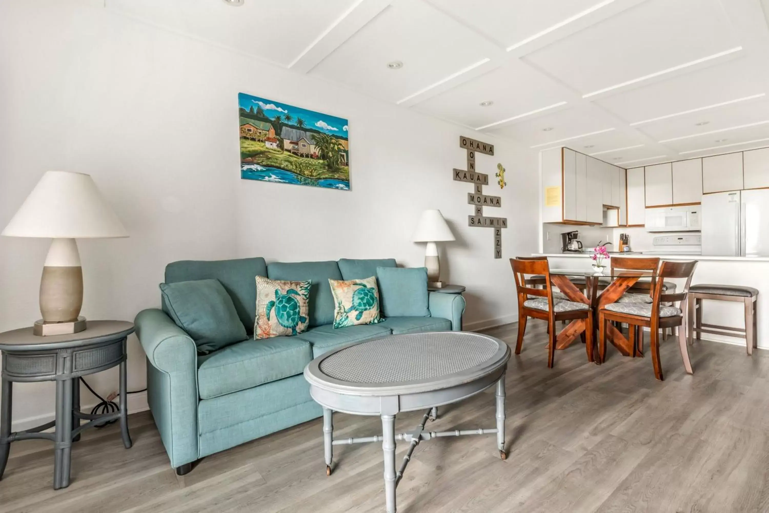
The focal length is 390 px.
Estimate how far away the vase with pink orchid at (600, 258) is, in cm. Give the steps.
Endpoints: (598, 246), (602, 273)
Actual size ≈ 26.7 cm
Size in pixels = √((602 − 598)² + (273 − 246)²) = 27 px
Depth = focal length × actual size / size in pixels = 390 × 26.7 / 27 = 385.7 cm
